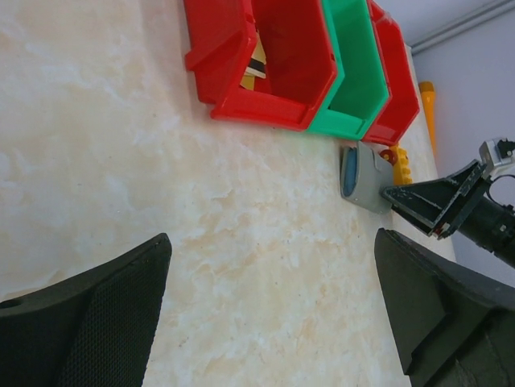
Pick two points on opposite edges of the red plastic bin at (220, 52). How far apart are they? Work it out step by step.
Actual span ≈ 13.7 cm
Opposite edges: (186, 65), (335, 65)
Apparent span = 335 - 186 = 149 px
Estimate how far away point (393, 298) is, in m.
0.130
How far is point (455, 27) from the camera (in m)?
0.821
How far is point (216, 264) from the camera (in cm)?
27.9
